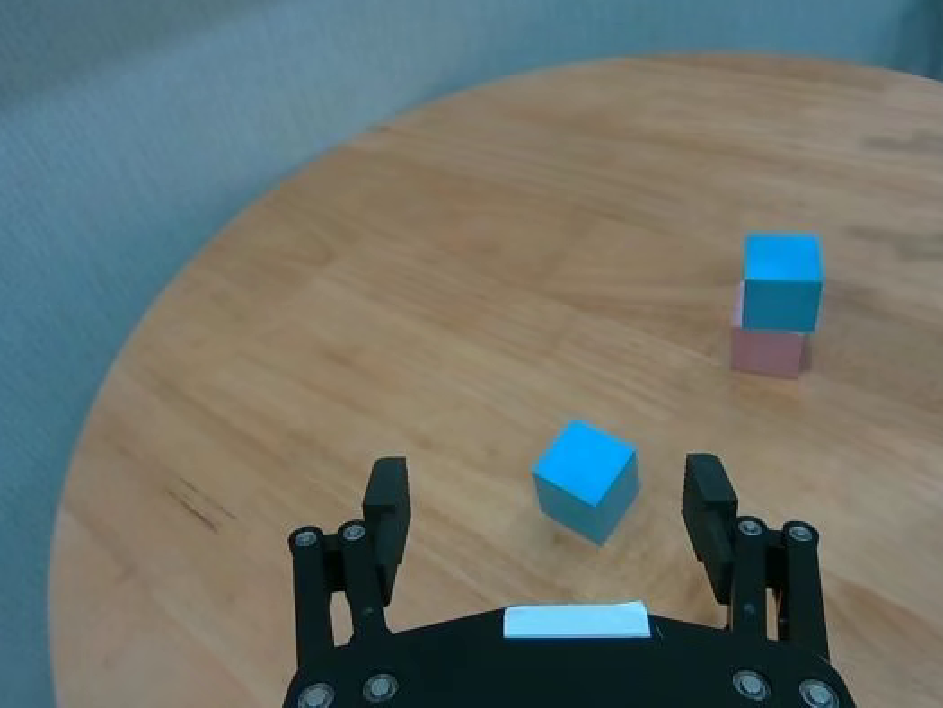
Question: Determine the physical width of the blue block at [588, 473]. In cm, please. Say it as you would aloud.
Answer: four centimetres

